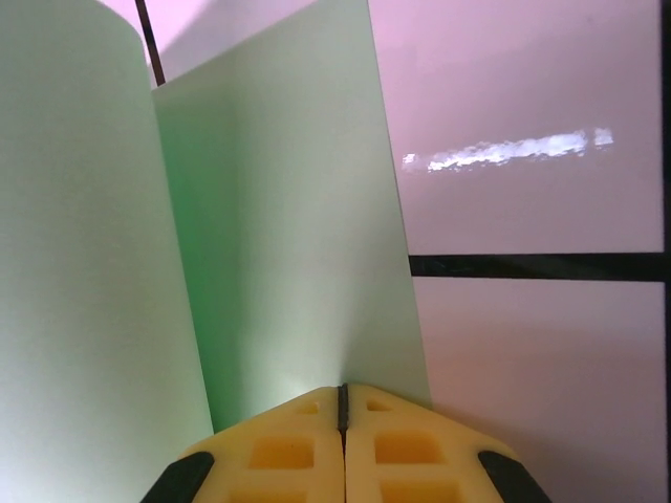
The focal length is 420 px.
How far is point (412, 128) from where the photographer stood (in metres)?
0.07

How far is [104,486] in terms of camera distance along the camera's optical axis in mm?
72

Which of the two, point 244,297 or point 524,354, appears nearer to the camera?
point 524,354

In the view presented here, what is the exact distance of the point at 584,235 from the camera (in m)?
0.06

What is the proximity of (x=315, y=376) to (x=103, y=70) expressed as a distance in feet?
0.25

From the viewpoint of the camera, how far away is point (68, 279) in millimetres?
65

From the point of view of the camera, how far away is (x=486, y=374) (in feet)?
0.23

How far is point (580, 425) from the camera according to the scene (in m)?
0.06

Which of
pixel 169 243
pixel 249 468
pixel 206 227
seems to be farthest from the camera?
pixel 206 227

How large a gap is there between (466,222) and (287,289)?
0.150ft

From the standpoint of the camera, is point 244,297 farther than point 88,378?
Yes

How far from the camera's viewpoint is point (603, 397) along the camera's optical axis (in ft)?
0.20

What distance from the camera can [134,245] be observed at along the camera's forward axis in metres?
0.07

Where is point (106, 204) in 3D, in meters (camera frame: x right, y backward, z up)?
(-0.039, -0.070, 0.009)

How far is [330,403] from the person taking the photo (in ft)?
0.26

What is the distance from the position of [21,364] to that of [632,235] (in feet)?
0.29

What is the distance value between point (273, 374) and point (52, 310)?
58 millimetres

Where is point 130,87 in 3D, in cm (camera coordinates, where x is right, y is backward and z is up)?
(-3.7, -7.5, 3.1)

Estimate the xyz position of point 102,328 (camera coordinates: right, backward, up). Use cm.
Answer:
(-3.9, -7.0, -1.2)

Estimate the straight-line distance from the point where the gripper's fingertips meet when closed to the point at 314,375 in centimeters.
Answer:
1.1

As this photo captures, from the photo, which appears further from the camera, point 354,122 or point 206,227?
point 206,227

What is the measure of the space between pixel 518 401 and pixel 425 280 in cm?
2.5

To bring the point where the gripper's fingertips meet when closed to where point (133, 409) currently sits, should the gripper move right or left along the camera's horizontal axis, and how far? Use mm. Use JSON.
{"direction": "left", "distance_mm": 39}

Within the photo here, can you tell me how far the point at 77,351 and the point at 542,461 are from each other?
79 millimetres

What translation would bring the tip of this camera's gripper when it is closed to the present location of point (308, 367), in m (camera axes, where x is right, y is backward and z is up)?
(-0.008, -0.006, 0.008)

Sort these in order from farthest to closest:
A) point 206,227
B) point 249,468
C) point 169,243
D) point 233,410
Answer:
1. point 233,410
2. point 206,227
3. point 169,243
4. point 249,468

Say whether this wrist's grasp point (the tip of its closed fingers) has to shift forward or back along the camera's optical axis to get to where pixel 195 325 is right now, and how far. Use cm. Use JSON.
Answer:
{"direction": "forward", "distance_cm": 3.3}
